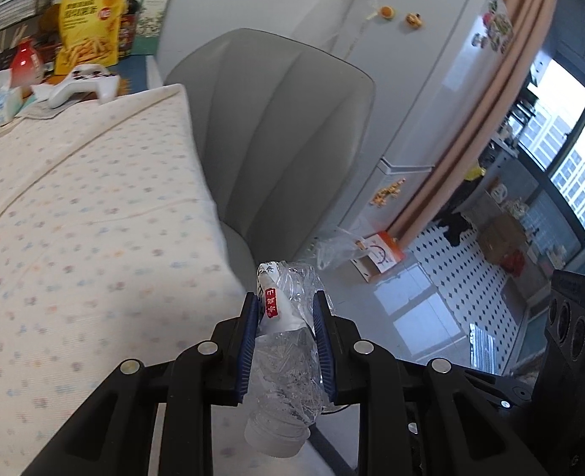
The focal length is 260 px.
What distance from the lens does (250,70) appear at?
1.538ft

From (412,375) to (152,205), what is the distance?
0.852 ft

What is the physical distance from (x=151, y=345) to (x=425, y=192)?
4.422 ft

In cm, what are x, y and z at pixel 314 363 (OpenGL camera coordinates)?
(1.0, -5.6, -10.7)

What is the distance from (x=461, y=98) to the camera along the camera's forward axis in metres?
0.76

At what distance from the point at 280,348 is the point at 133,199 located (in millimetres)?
222

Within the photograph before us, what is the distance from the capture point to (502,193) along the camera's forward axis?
2.02 metres

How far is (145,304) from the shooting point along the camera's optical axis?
0.576ft

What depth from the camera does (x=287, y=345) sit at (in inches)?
4.26

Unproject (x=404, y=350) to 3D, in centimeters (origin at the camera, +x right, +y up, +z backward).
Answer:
(54.4, -54.1, -108.7)

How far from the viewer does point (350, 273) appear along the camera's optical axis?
1.28 m

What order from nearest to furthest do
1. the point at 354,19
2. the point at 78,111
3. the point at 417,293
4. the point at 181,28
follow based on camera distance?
the point at 78,111 < the point at 181,28 < the point at 354,19 < the point at 417,293

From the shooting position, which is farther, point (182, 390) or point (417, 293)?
point (417, 293)

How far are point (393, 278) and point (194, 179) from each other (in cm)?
130.7

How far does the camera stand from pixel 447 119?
2.714 ft

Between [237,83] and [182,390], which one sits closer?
[182,390]

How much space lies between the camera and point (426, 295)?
1375 mm

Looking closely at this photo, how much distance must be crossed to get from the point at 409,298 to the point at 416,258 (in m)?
0.36

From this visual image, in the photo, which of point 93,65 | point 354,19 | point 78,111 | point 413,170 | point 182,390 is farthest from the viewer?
point 413,170

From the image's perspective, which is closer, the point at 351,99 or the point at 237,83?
the point at 351,99

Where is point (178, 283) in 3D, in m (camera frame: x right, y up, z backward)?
(-0.094, -0.038, -0.198)

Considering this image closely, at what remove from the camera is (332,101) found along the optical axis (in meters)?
0.42

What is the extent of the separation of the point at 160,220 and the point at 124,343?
0.12 metres
